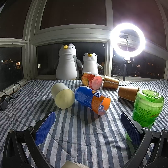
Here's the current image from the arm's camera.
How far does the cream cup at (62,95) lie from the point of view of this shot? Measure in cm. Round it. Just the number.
25
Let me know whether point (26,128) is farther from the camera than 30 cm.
No.
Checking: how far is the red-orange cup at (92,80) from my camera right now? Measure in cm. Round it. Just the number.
38
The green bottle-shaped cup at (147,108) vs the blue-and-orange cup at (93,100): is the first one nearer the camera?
Yes.
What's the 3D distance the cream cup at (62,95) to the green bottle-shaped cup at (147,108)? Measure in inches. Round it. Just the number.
9
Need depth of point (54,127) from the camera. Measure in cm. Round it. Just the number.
18
